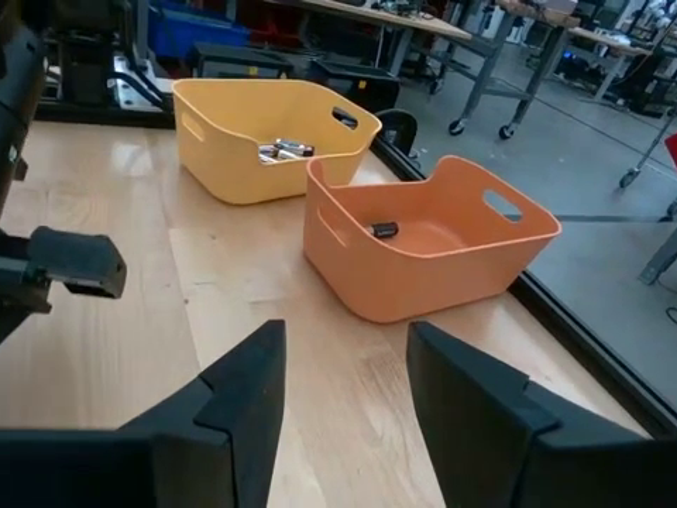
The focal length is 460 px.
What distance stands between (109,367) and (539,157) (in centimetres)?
401.2

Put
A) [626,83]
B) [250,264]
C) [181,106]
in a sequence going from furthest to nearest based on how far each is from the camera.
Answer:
[626,83], [181,106], [250,264]

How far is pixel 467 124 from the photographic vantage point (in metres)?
3.940

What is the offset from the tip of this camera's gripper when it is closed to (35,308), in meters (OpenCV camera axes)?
(-0.150, 0.007, 0.103)

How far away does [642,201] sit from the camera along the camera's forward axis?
3.543 meters

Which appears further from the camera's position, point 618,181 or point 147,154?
point 618,181

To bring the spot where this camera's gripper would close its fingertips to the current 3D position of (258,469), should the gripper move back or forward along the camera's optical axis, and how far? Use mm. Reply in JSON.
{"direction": "back", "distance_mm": 34}

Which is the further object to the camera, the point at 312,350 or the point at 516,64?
the point at 516,64

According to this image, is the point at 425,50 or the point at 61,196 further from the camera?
the point at 425,50

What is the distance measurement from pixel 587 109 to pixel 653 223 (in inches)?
92.67

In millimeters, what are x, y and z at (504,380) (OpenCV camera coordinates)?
(27, 21, 77)

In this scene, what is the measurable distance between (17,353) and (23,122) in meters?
0.134

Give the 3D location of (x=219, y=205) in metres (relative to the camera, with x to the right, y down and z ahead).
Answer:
(-0.115, -0.047, 0.435)

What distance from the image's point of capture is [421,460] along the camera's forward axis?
10.74 inches

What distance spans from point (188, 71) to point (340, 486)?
7.162 feet

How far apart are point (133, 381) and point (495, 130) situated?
4234mm

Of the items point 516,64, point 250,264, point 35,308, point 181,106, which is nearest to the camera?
point 35,308

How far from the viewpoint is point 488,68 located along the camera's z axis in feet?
10.986

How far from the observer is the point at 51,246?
0.610 ft

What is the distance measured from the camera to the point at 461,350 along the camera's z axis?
0.090 meters

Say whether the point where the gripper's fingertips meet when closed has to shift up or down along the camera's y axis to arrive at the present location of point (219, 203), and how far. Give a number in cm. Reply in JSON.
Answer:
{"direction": "up", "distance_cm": 6.8}

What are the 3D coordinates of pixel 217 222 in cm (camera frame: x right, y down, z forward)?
(-11.0, -2.9, 41.2)

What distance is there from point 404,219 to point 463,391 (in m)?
0.409

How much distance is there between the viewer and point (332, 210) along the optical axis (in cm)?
34.2

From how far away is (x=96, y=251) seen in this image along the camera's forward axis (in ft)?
0.628

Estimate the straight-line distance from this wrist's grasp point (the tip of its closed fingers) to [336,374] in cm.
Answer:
20.8

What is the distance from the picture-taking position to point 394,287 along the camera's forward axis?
1.097 feet
